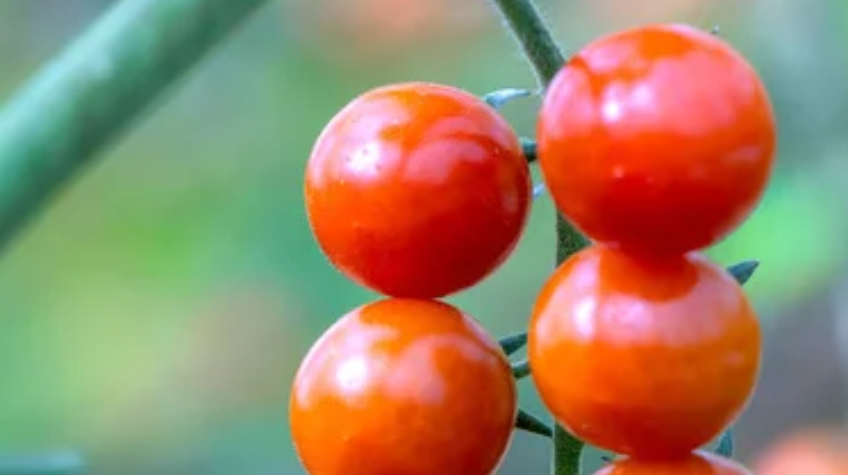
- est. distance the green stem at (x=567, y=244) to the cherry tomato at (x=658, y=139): 1.4 inches
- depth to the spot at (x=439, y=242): 12.4 inches
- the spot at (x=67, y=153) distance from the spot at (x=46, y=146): 0.1 inches
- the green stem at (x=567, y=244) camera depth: 12.7 inches
